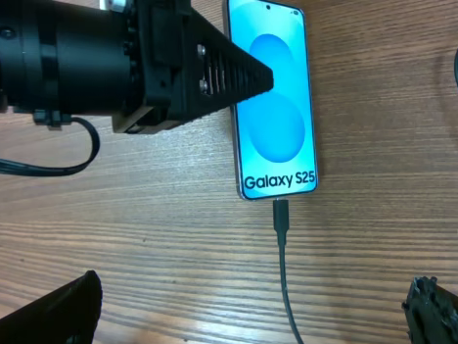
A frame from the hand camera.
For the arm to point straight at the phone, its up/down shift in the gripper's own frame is seventy-six millimetres up.
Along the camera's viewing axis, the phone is two hundred thirty-five millimetres out.
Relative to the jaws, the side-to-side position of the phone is six millimetres right.
